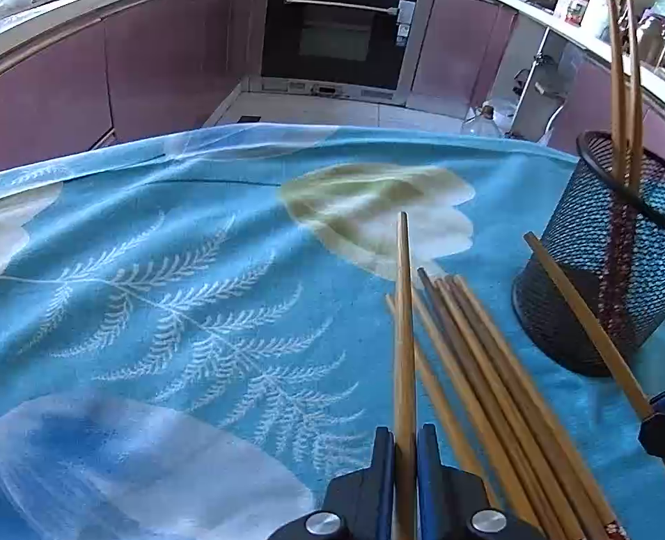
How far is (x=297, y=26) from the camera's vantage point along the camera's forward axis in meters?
1.994

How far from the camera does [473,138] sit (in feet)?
1.113

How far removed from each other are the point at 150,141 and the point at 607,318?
31.8 cm

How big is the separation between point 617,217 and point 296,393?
14.8cm

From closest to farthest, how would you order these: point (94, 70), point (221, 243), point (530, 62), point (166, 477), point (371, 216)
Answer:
1. point (166, 477)
2. point (221, 243)
3. point (371, 216)
4. point (94, 70)
5. point (530, 62)

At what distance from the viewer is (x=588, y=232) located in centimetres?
15.9

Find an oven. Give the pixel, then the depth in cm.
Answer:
(342, 34), 200.9 cm

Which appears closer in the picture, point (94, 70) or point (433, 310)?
point (433, 310)

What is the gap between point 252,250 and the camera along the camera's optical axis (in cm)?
22.4

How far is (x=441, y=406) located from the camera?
16.5 centimetres

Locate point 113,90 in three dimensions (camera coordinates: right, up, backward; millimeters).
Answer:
(-569, 468, -922)

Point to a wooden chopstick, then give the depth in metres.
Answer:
(403,326), 0.154 metres

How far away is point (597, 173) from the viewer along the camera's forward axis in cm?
14.3

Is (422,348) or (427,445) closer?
(427,445)

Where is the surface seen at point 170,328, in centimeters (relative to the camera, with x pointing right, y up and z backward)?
(-7.4, -2.4, -18.4)

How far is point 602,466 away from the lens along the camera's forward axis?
0.146 metres

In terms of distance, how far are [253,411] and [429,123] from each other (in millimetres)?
2218

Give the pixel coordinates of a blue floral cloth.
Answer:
(134, 312)

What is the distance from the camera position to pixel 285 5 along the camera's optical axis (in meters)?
1.906

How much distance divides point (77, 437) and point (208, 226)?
0.434 ft
